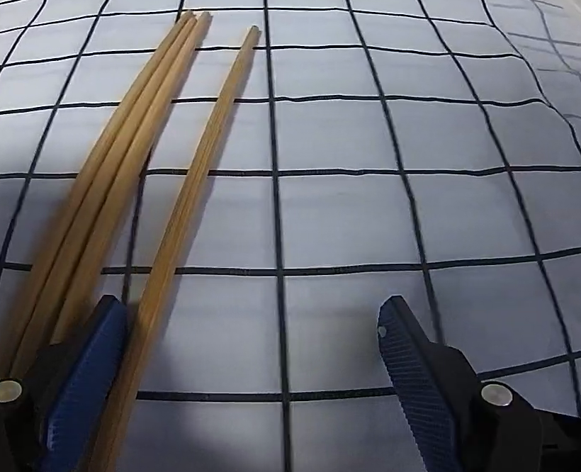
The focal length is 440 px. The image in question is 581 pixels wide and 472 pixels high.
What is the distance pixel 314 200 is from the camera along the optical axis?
5.82 inches

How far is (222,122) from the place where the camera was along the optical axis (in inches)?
6.41

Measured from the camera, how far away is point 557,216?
0.489ft

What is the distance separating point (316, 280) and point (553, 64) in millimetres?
205

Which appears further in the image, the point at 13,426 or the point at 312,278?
the point at 312,278

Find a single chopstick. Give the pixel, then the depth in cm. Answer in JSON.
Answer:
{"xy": [195, 181], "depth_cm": 14.6}

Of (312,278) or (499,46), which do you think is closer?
(312,278)

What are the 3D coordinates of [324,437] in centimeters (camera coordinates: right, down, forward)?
(1.0, 5.4, 10.7)

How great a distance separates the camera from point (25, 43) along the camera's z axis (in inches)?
7.51

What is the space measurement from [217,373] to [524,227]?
0.389 feet

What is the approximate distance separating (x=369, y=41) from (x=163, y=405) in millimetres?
185

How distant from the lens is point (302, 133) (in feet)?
0.54

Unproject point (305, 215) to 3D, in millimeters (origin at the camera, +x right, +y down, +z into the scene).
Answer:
(5, -7, 144)

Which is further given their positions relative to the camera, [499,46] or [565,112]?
[499,46]

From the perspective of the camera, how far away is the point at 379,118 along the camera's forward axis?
17.0 cm

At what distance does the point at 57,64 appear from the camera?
180 millimetres

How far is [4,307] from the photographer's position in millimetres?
116

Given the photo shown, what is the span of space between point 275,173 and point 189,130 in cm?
3.9
